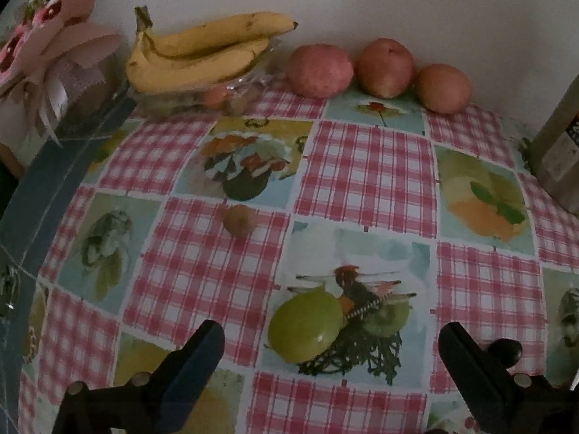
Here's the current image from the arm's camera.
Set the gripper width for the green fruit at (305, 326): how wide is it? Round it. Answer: 5 centimeters
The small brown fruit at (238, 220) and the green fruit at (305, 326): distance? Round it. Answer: 9 centimeters
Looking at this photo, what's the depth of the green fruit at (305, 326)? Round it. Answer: 15 centimeters
